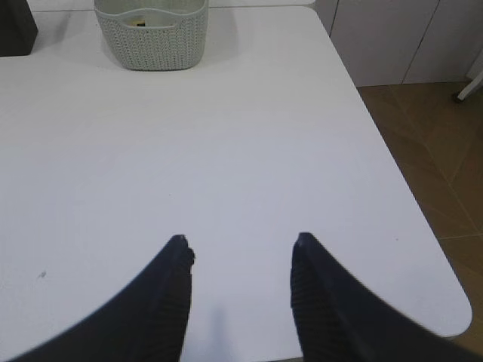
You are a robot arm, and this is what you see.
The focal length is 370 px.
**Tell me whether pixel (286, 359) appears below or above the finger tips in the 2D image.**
Below

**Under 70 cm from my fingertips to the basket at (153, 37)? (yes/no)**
Yes

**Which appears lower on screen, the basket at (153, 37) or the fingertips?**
The fingertips

